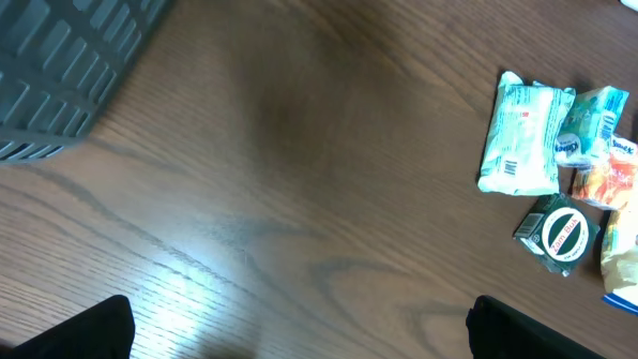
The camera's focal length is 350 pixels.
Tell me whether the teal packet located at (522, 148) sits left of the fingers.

no

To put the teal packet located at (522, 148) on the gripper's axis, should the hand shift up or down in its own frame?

down

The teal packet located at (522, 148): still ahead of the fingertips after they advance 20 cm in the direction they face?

yes

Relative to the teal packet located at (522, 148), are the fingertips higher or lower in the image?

lower

